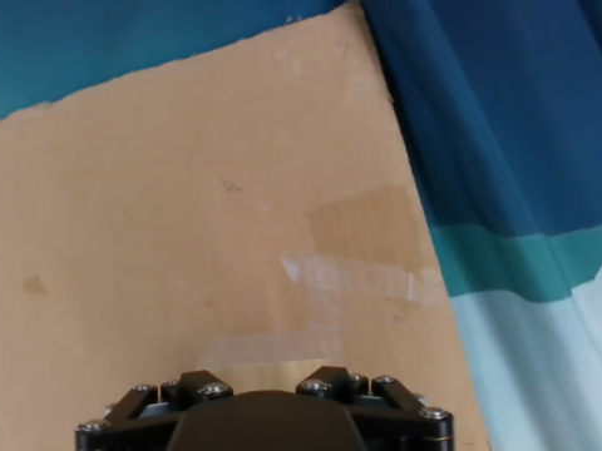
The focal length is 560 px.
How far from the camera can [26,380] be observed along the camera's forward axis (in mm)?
348

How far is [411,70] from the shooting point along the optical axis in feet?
1.058

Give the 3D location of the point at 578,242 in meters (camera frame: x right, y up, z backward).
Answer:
(0.161, -0.010, -0.340)

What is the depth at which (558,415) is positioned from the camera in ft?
1.093

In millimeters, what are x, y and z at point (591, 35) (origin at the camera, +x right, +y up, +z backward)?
(165, 108, -335)

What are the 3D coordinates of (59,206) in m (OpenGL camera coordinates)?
(-0.149, 0.012, -0.344)

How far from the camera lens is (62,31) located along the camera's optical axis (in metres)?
0.346

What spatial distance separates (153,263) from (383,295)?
5.51 inches

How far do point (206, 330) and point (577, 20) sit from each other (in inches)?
11.06

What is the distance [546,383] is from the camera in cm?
33.2

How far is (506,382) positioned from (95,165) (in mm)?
279

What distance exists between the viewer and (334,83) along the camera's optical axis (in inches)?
13.20

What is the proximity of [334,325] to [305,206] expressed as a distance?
7.3cm

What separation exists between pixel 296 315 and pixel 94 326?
0.126 meters

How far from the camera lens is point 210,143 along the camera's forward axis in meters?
0.339

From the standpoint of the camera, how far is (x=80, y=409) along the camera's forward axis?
1.140 feet

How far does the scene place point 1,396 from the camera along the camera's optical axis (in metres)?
0.349

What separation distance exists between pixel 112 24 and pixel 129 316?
18.0cm
